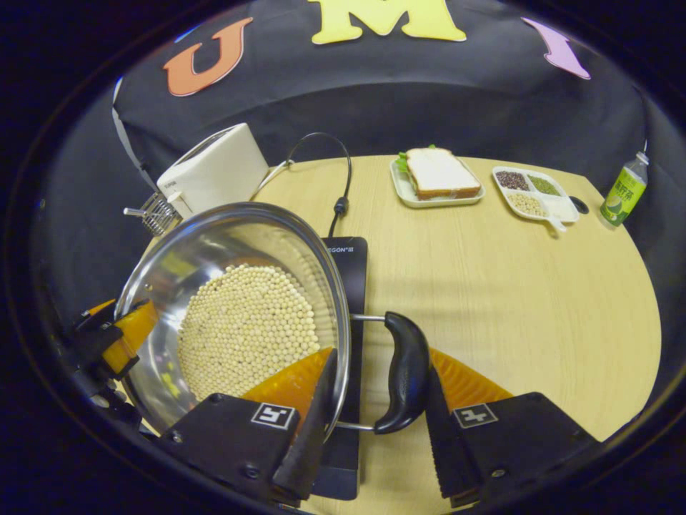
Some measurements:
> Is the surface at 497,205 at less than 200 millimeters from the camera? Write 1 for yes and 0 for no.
0
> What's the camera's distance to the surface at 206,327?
Roughly 211 millimeters.
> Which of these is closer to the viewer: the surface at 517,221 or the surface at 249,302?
The surface at 249,302.
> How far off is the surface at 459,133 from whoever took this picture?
Roughly 457 millimeters.
